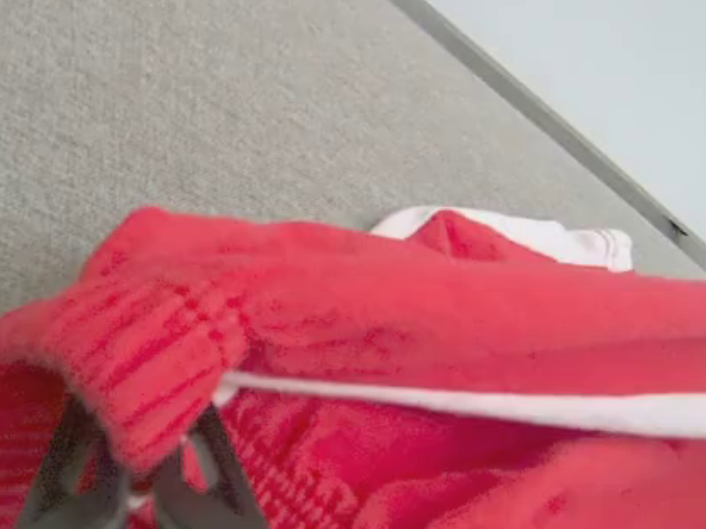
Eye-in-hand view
Measured in 3D, the distance from point <442, 12> to point <404, 183> is 91.7 cm.
Measured from the camera, the farther of point <95, 4> and point <362, 55> is point <362, 55>.
Point <362, 55> and point <119, 180> sit about 14.3 cm from each other.
Point <404, 183> is at a depth of 26.5 cm.
From the camera's viewpoint, the closer of point <119, 180> and point <257, 109> is point <119, 180>.
From where the picture was taken, point <170, 165> is about 18.3 cm away.
The distance from point <95, 4> to point <170, 165> is 4.2 cm.
Point <442, 12> has a depth from the camera of 113.1 cm.
